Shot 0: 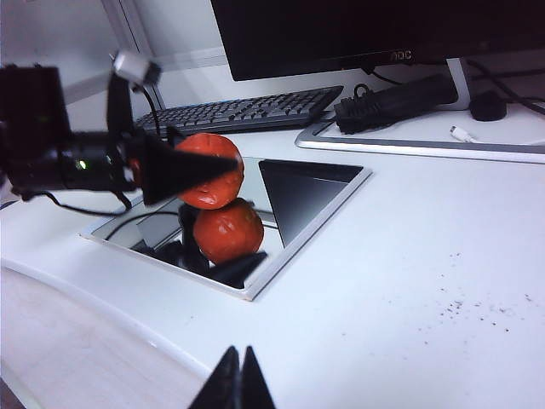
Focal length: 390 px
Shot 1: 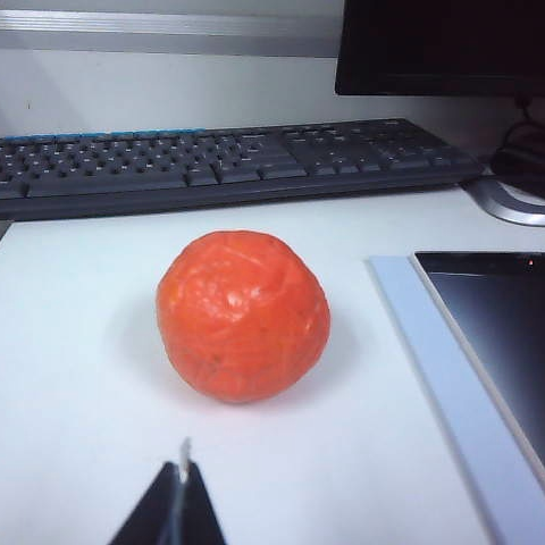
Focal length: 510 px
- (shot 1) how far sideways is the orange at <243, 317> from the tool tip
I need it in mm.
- 12 mm right.
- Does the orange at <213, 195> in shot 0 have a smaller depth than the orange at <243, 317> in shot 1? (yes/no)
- No.
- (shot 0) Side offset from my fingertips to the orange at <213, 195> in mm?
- 56 mm left.
